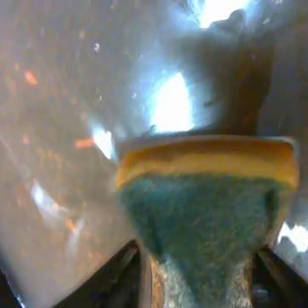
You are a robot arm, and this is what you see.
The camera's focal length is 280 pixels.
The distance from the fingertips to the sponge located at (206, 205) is 1 inch.
